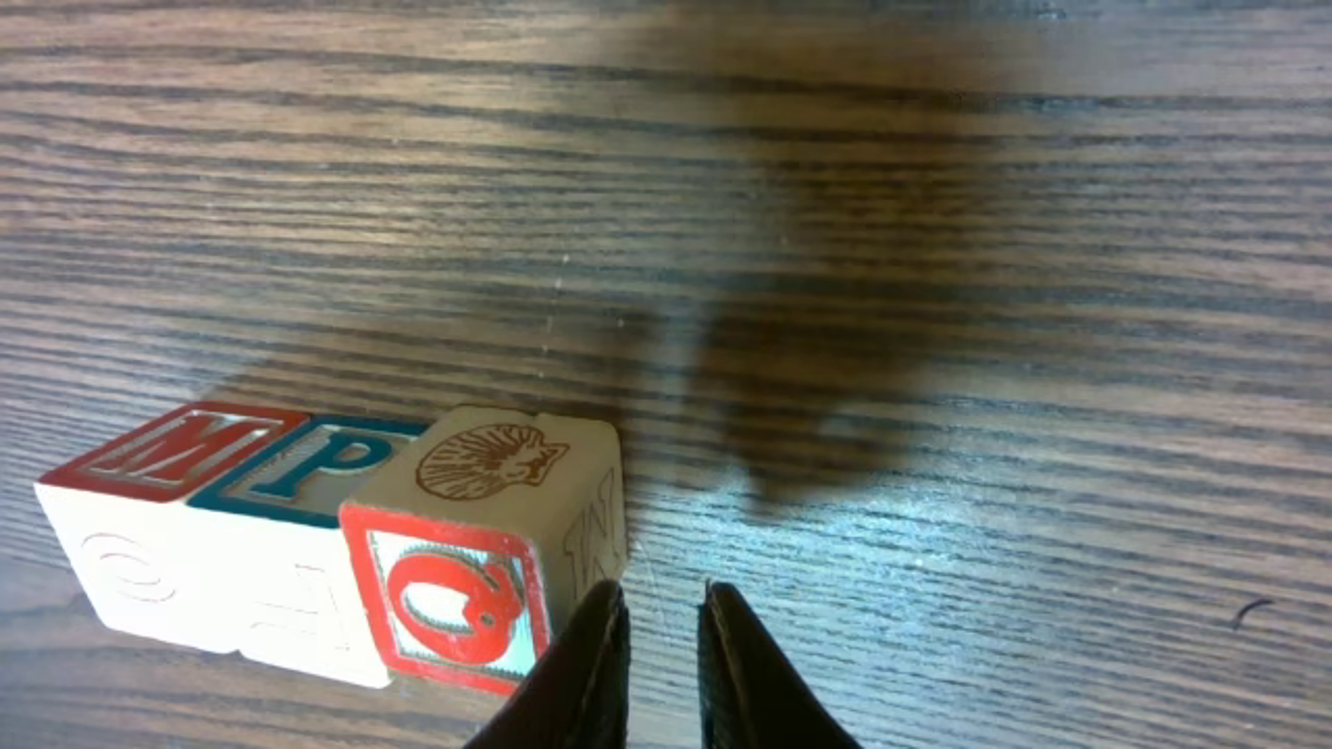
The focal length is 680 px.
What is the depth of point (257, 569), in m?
0.10
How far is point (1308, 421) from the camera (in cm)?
8.0
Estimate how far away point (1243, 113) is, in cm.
7.0
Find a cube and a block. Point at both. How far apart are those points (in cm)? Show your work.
Cube: pixel (271, 502), depth ≈ 10.0 cm
Block: pixel (483, 521), depth ≈ 8.6 cm
Offset in the image plane ≈ 3.5 cm
Depth offset = 10.0 - 8.6 = 1.4 cm
Straight-line distance = √(offset in the image plane² + depth offset²) = √(3.5² + 1.4²) = 3.8 cm
